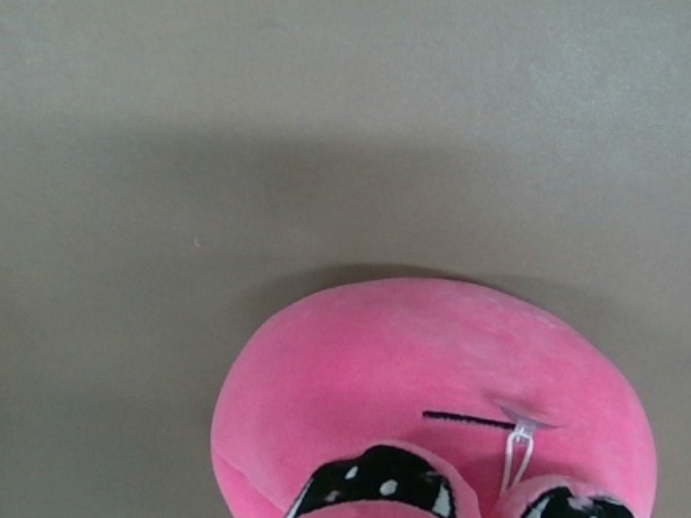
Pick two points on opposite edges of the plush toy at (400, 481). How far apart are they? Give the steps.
Physical size ≈ 16.5 cm
Edges: (230, 509), (651, 441)
Size in the image = √((651 − 230)² + (509 − 441)²) = 426 px
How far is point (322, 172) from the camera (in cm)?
29.6
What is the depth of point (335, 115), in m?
0.29
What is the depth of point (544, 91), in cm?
28.1
